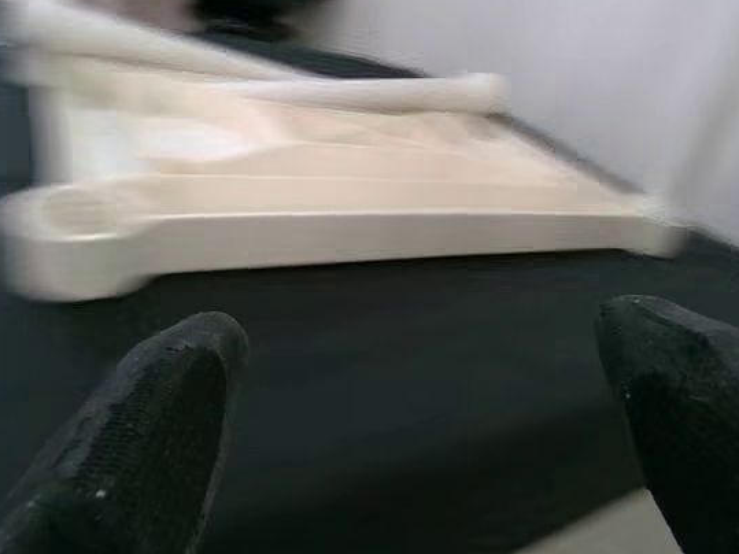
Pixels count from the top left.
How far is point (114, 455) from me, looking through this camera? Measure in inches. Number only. 2.5
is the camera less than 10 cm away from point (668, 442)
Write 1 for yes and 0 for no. 1
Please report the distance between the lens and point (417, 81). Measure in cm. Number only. 61.5
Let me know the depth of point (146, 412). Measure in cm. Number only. 6.8
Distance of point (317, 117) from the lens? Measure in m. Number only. 0.522
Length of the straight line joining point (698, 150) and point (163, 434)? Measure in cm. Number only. 73.9
